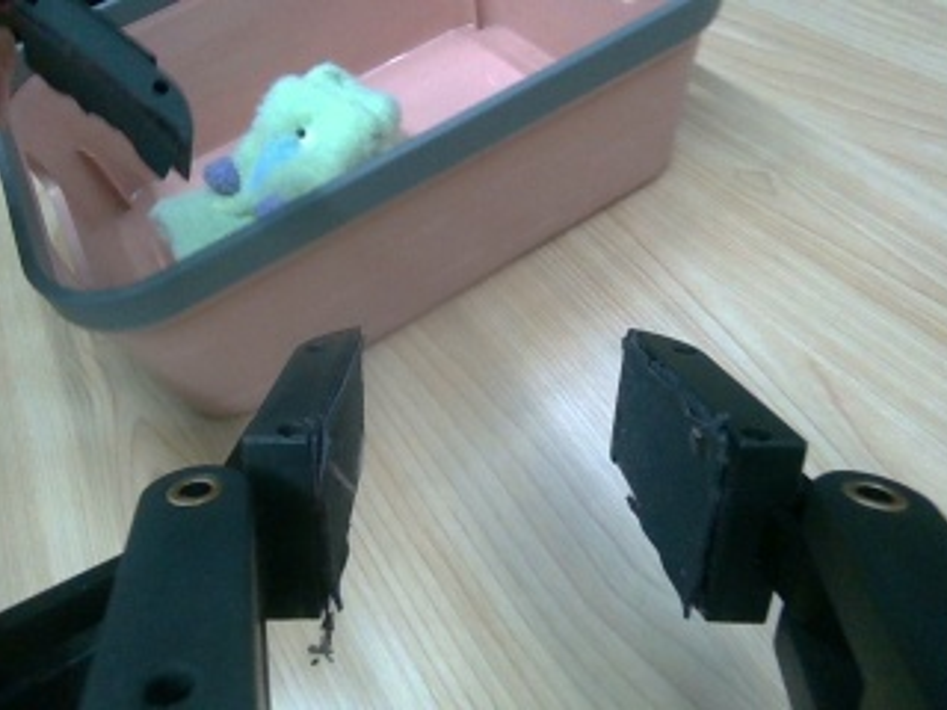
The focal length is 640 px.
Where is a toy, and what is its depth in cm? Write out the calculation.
Position in the image: (327, 119)
Edges: (151, 215), (373, 91)
Size in the image = √((373 - 151)² + (215 - 91)²) = 254 px
True size ≈ 10.9 cm
Depth = focal length · true size / size in the image = 640 · 10.9 / 254 = 27.5 cm
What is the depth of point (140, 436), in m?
0.260
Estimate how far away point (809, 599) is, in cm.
6.8
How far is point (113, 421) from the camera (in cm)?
26.7
